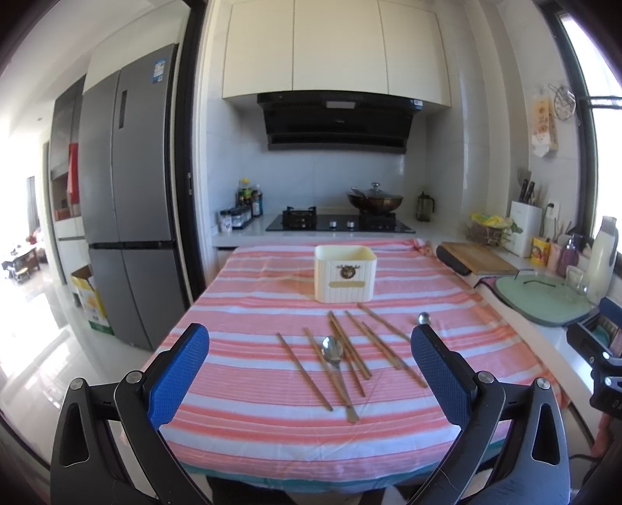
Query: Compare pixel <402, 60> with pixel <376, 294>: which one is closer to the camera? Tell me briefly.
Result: Pixel <376, 294> is closest.
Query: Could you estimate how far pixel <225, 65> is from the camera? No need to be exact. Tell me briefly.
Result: 953mm, roughly.
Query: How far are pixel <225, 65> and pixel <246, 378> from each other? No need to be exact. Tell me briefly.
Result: Roughly 1445mm.
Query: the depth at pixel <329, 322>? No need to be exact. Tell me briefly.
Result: Looks like 560mm.
